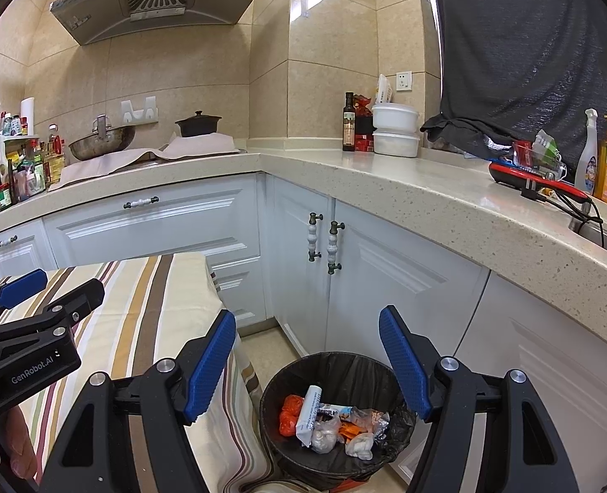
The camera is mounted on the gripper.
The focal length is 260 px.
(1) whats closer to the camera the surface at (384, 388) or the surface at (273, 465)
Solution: the surface at (273, 465)
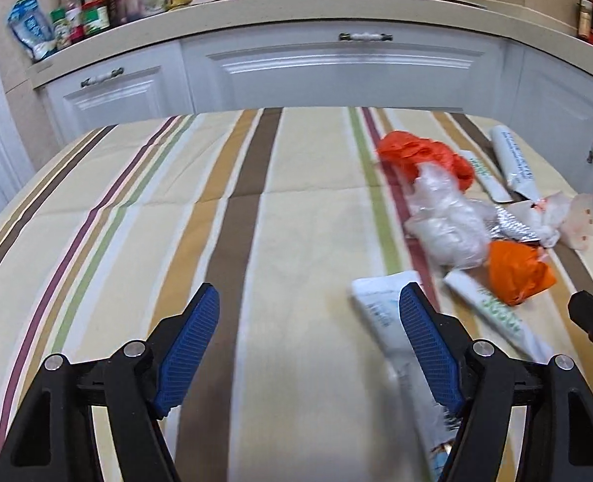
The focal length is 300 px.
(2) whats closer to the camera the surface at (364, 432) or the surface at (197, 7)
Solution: the surface at (364, 432)
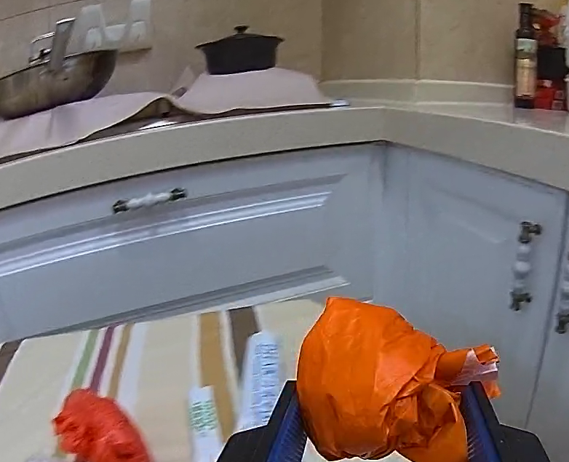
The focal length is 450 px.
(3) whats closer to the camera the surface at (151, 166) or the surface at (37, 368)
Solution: the surface at (37, 368)
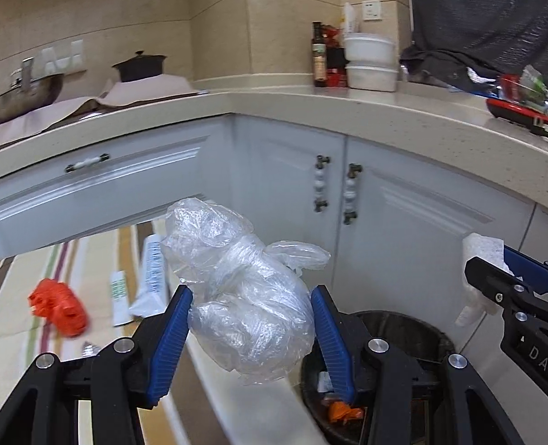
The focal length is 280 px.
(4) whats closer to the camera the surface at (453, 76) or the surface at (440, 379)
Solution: the surface at (440, 379)
